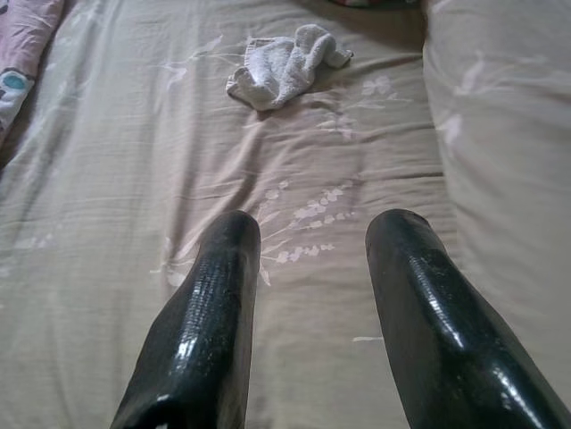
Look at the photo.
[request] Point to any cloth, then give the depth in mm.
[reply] [286, 63], 564 millimetres
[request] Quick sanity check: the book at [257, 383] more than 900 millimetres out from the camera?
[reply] The camera can't see the book from here.
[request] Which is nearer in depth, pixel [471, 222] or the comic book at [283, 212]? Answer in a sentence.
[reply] I can't see the comic book here.
